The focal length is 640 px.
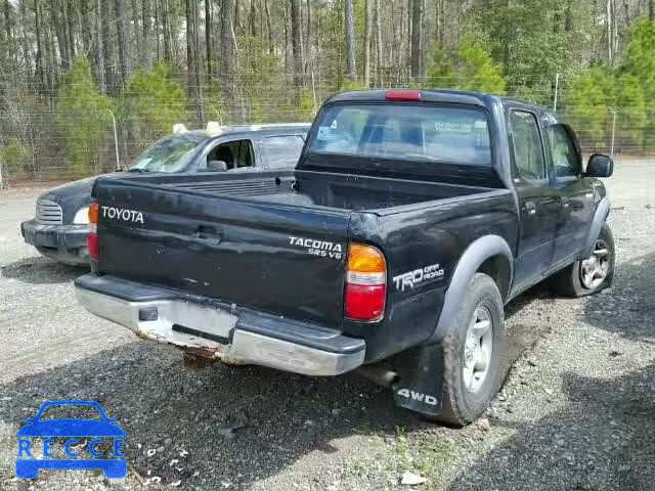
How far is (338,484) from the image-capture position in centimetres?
336

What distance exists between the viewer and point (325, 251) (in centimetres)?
302

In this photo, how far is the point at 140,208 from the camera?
3.67 metres

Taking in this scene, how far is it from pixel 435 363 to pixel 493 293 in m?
0.71

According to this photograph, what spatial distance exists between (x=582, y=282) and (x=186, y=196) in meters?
4.68

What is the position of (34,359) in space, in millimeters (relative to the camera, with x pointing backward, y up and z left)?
(-5066, -900, 2313)

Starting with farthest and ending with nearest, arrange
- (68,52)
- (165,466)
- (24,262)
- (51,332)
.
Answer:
(68,52) → (24,262) → (51,332) → (165,466)

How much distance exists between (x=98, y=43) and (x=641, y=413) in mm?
29998

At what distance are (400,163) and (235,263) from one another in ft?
6.52

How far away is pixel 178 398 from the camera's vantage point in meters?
4.30

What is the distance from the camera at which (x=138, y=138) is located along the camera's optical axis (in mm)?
16922

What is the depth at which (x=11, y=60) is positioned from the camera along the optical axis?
29.6 meters

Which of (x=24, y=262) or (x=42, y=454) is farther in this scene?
(x=24, y=262)

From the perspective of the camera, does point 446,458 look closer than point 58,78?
Yes

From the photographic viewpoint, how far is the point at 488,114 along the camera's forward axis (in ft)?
14.9

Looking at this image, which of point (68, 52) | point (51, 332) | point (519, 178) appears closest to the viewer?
point (519, 178)

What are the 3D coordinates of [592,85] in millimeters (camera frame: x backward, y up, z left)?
(-24047, 5997, -9906)

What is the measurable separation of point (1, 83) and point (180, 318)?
51.9 ft

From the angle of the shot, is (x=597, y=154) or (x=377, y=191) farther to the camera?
(x=597, y=154)

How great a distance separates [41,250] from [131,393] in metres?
3.93

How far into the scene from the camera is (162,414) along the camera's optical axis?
161 inches

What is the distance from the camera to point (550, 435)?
3840mm

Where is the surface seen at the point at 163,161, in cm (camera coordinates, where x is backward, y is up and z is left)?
(-789, 104, 202)
